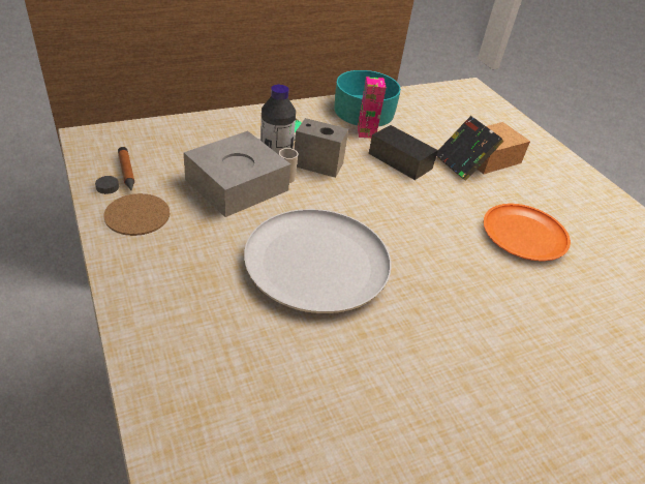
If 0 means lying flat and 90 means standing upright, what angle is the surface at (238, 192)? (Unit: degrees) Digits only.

90

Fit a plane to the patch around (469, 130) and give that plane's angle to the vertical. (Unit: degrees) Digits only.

44

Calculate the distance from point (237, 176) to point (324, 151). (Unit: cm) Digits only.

17.4

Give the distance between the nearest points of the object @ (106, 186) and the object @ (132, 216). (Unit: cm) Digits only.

2.1

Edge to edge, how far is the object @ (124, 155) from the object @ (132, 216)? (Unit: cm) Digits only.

0.6

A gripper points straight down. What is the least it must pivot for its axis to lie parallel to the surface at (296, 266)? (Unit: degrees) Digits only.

90

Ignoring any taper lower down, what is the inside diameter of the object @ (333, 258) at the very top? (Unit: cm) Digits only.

21.1

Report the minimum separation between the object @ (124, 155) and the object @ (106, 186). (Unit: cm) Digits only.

0.9

